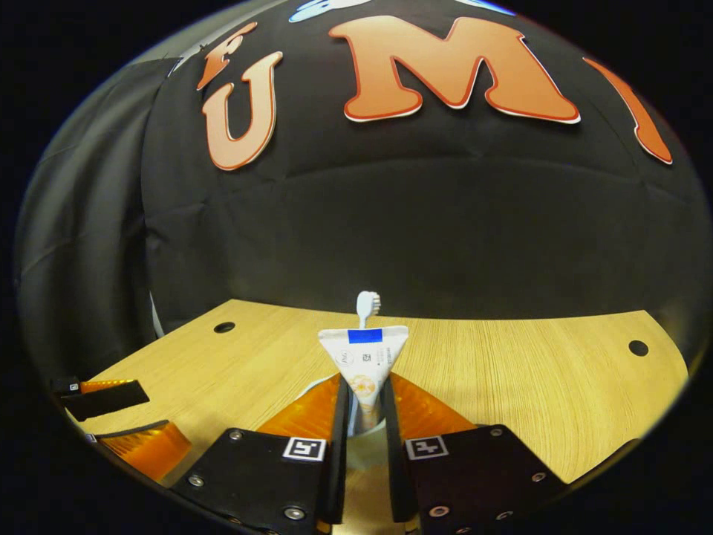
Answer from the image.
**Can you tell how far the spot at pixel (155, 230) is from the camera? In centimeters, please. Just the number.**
55.2

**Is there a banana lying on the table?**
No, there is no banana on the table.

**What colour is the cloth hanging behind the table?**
Black

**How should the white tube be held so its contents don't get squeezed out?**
Grip it gently, using only enough force to keep it from slipping.

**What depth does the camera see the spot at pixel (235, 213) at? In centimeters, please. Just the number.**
55.2

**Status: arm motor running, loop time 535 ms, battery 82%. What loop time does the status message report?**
The reported loop time is 535 ms.

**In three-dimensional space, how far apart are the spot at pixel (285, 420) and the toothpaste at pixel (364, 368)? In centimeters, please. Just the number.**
5.5

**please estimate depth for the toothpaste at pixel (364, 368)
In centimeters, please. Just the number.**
12.5

